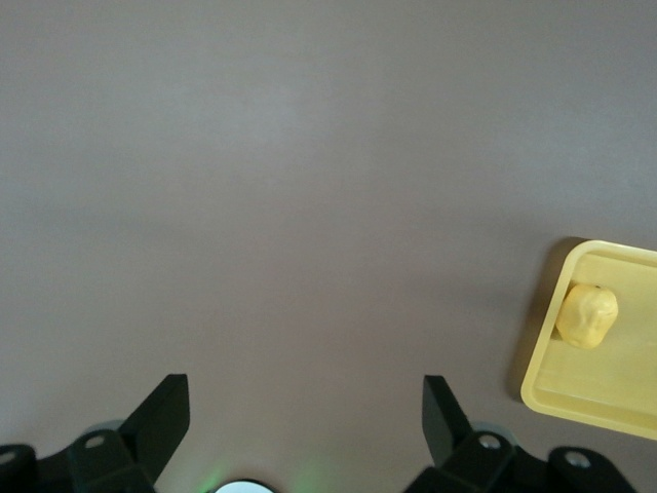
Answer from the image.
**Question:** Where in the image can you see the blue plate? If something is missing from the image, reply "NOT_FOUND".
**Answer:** NOT_FOUND

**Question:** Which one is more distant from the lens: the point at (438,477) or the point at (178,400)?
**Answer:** The point at (178,400) lies farther out.

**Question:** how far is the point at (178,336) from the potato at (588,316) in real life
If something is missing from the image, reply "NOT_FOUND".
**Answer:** Close to 61.3 centimeters.

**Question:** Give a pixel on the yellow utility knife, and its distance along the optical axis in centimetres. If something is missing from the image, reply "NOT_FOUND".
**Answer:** NOT_FOUND

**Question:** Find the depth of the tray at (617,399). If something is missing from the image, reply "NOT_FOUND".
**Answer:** Estimated at 57.5 centimeters.

